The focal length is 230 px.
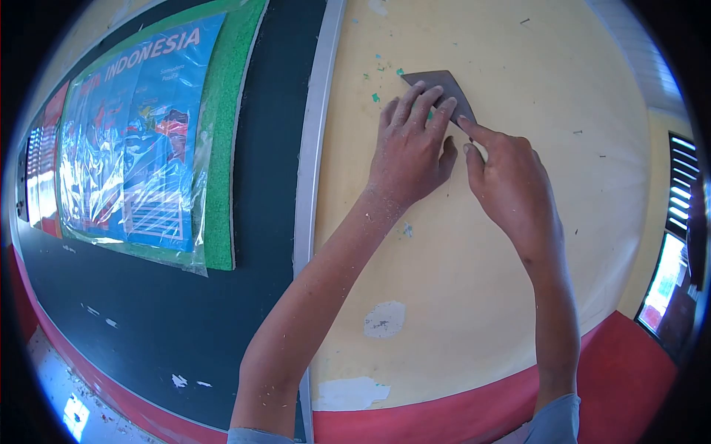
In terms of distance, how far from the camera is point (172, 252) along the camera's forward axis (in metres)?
0.23

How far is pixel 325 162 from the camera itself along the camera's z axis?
26.5 cm

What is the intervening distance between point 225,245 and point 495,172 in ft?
0.98

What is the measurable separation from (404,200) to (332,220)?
97mm

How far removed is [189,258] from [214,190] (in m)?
0.10

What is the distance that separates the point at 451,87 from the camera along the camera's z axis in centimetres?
22.5

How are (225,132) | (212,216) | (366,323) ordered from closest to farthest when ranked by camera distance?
1. (225,132)
2. (212,216)
3. (366,323)

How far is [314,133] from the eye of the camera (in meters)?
0.24

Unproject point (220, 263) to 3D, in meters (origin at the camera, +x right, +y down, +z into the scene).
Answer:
(-0.178, 0.043, 0.261)

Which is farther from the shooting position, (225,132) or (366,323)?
(366,323)

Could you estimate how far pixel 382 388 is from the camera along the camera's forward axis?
421mm

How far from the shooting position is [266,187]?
25.5 centimetres

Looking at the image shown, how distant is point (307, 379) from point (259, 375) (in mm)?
239

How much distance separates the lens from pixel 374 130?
0.26 metres

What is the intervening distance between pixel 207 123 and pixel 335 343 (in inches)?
14.94

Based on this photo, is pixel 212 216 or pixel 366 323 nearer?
pixel 212 216

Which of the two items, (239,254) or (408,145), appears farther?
(239,254)

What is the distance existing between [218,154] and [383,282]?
28.2 cm

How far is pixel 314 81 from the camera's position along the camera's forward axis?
22.0 centimetres

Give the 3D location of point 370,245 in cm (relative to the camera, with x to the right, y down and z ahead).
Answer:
(1.5, 1.4, 23.6)

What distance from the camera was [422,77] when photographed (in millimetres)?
234

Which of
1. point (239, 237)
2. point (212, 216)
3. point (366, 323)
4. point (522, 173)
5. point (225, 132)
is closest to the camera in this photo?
point (522, 173)

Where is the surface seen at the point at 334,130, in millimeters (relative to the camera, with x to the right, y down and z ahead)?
(-26, -121, 254)
